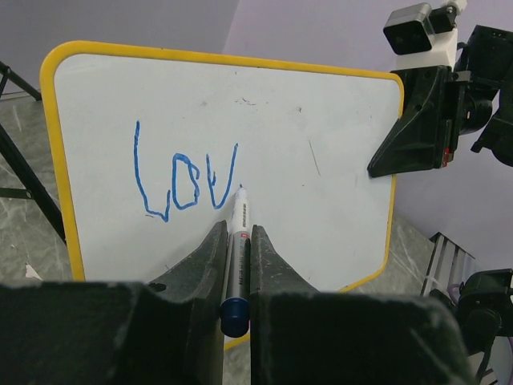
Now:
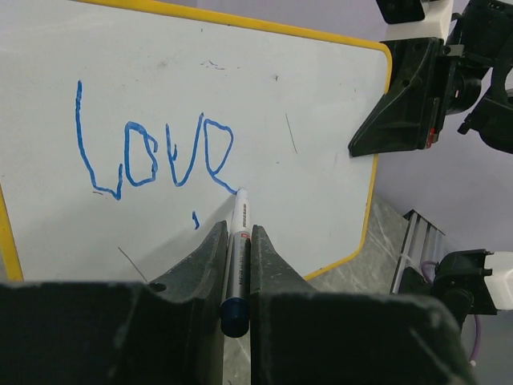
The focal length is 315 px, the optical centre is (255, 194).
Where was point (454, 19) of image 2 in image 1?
[459, 48]
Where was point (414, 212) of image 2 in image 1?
[440, 234]
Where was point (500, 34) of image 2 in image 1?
[505, 57]
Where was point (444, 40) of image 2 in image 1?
[452, 67]
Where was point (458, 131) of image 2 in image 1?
[472, 149]
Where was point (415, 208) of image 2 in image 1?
[442, 231]
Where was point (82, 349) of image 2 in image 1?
on the gripper
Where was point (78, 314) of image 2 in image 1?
on the gripper
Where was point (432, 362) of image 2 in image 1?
on the gripper
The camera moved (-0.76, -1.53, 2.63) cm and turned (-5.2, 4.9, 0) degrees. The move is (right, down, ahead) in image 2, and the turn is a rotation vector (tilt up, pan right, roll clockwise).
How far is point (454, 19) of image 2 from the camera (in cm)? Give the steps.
Same point in image 1: (459, 48)
Lens distortion: small
Without the rotation = (459, 48) rotated by (5.2, -4.9, 0) degrees = (431, 20)
Parallax in x = 431 − 454 = -23 px
Pixels from centre = 431 − 255 = 176 px
Depth = (focal length × move right − pixels from centre × move ahead) ÷ parallax = (315 × (-0.76) − 176 × 2.63) ÷ (-23) = (-239.4 − 462.88) ÷ (-23) = -702.28 ÷ (-23) = 30.5 cm
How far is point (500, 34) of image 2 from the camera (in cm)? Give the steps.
Same point in image 1: (505, 57)
Lens distortion: small
Without the rotation = (505, 57) rotated by (5.2, -4.9, 0) degrees = (473, 31)
Parallax in x = 473 − 500 = -27 px
Pixels from centre = 473 − 255 = 218 px
Depth = (focal length × move right − pixels from centre × move ahead) ÷ parallax = (315 × (-0.76) − 218 × 2.63) ÷ (-27) = (-239.4 − 573.34) ÷ (-27) = -812.74 ÷ (-27) = 30.1 cm
